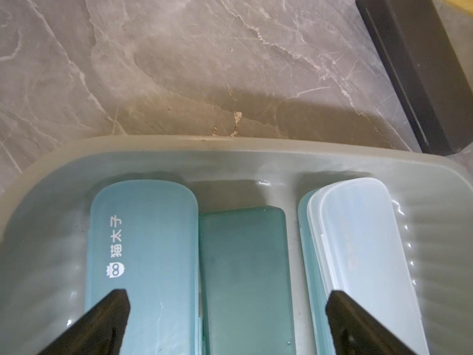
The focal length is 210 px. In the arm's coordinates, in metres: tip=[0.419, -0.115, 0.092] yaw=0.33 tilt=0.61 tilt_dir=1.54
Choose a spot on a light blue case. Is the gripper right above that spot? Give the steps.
Light blue case: at (141, 257)
Spot straight below the gripper: (203, 264)
Error right in the picture ≈ -0.043 m
Error up in the picture ≈ 0.007 m
Picture right, in the arm's axes = (cos(yaw), sin(yaw)) = (cos(0.33), sin(0.33)) = (0.946, 0.324)
Picture up, in the arm's axes = (-sin(yaw), cos(yaw)) = (-0.324, 0.946)
Move = error right · picture right + error up · picture up = -0.043 · (0.946, 0.324) + 0.007 · (-0.324, 0.946) = (-0.043, -0.007) m
Goal = tip + move = (0.419, -0.115) + (-0.043, -0.007) = (0.376, -0.122) m
Length of the move = √((-0.043)² + (-0.007)²) = 0.044 m
Lined up (within 0.02 m)? 0.044 ≥ 0.02, so no
